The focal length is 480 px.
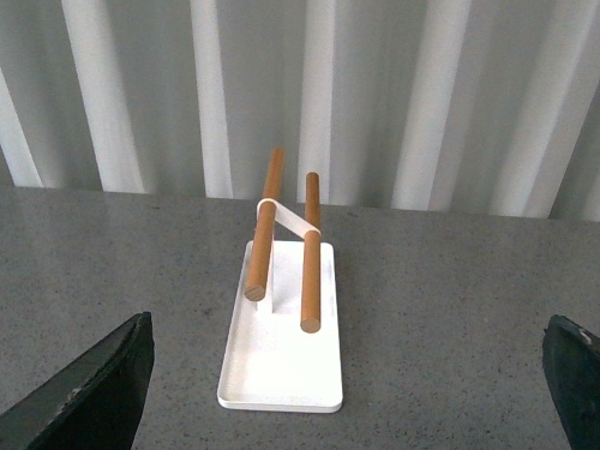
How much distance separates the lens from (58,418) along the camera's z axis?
2.65 inches

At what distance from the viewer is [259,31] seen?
2.003 feet

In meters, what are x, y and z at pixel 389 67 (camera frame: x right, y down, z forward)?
(0.117, -0.206, 0.630)

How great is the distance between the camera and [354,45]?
1.940 feet

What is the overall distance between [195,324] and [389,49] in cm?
41.6

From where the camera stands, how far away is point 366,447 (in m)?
0.373

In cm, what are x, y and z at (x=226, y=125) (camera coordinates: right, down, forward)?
(-9.9, -13.4, 64.8)

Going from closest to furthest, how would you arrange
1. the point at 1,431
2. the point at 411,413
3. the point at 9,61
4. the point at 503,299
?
the point at 1,431
the point at 411,413
the point at 503,299
the point at 9,61

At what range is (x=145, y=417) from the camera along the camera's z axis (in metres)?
0.389

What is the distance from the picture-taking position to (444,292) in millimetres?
547

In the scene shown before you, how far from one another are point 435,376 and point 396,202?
33.8cm

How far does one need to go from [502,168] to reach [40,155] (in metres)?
0.683

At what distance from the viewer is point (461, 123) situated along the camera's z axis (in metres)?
0.651

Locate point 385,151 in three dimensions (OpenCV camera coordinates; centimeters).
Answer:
(12.6, -10.7, 70.3)

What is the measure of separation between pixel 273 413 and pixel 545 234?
1.584 ft

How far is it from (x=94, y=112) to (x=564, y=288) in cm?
64.8

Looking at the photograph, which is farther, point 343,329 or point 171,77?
point 171,77

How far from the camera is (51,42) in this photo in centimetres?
63.7

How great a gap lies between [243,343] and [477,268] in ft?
1.024

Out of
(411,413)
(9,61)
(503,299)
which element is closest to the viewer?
(411,413)

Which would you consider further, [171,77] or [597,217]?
[597,217]

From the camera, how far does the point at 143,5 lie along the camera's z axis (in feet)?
1.989

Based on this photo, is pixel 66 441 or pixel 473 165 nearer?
pixel 66 441
